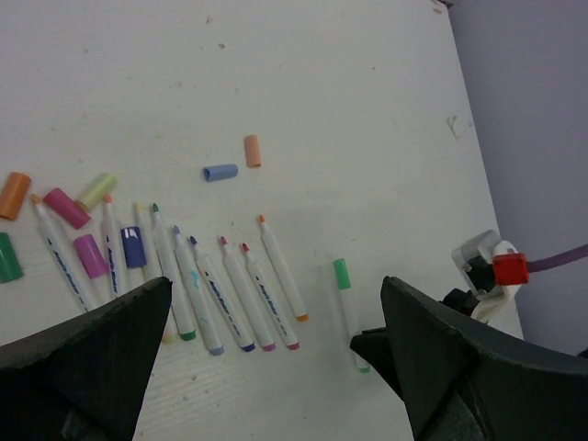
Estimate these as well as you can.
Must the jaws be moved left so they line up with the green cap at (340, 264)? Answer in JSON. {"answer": false}
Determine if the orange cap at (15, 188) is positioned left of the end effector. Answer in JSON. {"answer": true}
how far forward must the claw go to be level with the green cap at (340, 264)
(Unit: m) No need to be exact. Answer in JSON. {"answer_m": 0.15}
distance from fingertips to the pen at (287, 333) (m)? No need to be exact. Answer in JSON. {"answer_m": 0.21}
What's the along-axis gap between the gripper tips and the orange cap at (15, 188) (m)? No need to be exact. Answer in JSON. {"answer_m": 0.09}
